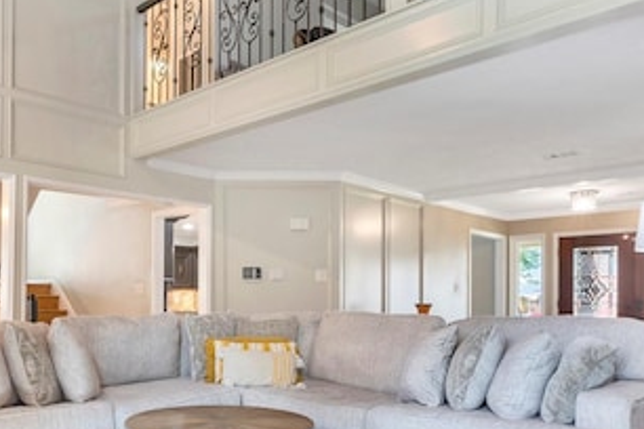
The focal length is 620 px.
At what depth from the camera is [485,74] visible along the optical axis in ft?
13.2

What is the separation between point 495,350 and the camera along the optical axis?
3.30 meters

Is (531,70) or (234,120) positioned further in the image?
(234,120)

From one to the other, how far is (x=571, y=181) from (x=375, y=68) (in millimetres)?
3687

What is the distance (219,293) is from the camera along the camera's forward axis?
6329 mm

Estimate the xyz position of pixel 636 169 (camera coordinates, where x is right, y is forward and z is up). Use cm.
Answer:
(281, 647, 35)

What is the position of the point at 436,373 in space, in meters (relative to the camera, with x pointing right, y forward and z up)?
(0.59, 3.36, -0.85)

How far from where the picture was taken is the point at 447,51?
364 cm

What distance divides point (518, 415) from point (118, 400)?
6.62 feet

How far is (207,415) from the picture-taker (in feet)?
9.05

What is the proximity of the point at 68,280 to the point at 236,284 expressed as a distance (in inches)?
112

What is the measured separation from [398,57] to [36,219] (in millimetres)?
6282

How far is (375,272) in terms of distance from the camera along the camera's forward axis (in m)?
7.15

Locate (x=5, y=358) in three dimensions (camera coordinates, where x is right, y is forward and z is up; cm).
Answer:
(-168, 300, -76)

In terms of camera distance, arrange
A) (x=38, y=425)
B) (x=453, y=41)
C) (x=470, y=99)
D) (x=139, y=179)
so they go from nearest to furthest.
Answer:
(x=38, y=425)
(x=453, y=41)
(x=470, y=99)
(x=139, y=179)

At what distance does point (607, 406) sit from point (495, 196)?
5561 millimetres

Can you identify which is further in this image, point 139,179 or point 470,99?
point 139,179

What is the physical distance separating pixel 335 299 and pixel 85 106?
313cm

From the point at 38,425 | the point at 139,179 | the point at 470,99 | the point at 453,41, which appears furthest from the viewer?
the point at 139,179

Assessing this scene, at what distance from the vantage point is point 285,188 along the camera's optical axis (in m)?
6.60

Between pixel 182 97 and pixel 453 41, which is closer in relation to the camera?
pixel 453 41

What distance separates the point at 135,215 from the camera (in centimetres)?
707

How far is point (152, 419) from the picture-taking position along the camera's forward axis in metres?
2.61
